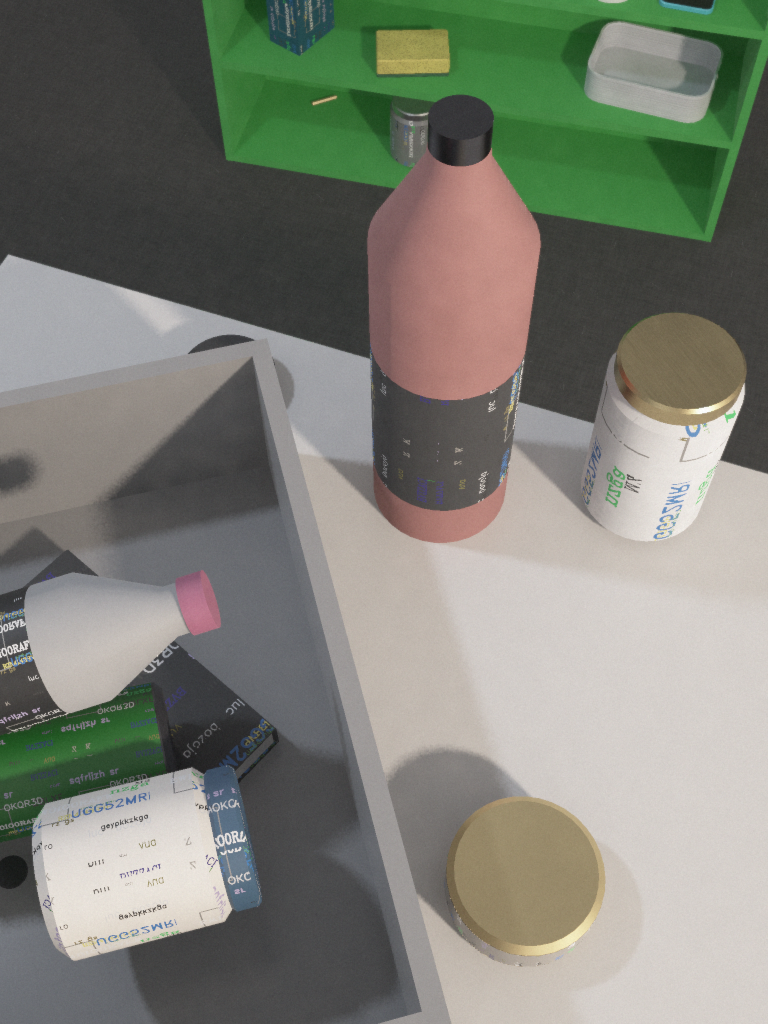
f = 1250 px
<question>The bottle located at [89, 639] is it farther from camera than the coin located at [12, 871]? (Y/N)</question>
<answer>N</answer>
<question>Taking depth into account, what's the distance between the bottle located at [89, 639] and the spot at pixel [178, 774]?</question>
<answer>0.084m</answer>
<question>Where along the depth axis is the jar located at [662, 425], counting from the camera?</question>
<answer>0.703m</answer>
<question>Could you estimate how far the spot at pixel [455, 848] is from the camera?</question>
<answer>0.671m</answer>
<question>Depth reading at the spot at pixel [674, 970]?</question>
<answer>0.670m</answer>
